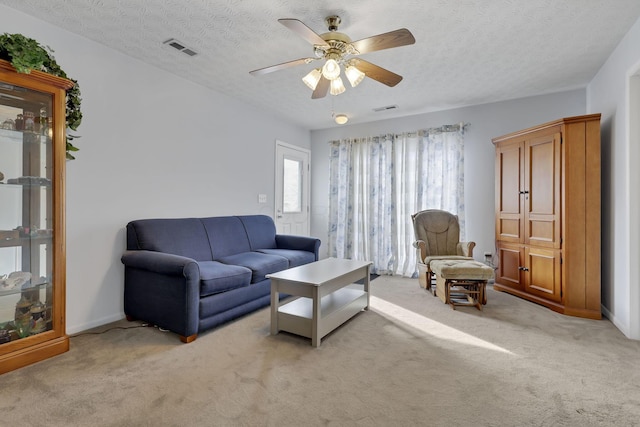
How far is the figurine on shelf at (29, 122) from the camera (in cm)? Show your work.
Endpoints: (29, 111), (29, 131)
True size ≈ 14.4 cm
Size in pixels = 131 - 111 = 20 px
Focal length ≈ 310 px
Distance = focal length * true size / size in pixels = 310 * 14.4 / 20 = 223.2 cm
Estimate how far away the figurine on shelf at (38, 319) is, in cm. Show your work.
Endpoints: (38, 300), (38, 333)
True size ≈ 23.5 cm
Size in pixels = 333 - 300 = 33 px
Distance = focal length * true size / size in pixels = 310 * 23.5 / 33 = 220.8 cm
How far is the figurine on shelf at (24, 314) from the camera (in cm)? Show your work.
Endpoints: (22, 296), (24, 337)
True size ≈ 29.0 cm
Size in pixels = sqrt((24 - 22)^2 + (337 - 296)^2) = 41 px
Distance = focal length * true size / size in pixels = 310 * 29.0 / 41 = 219.3 cm
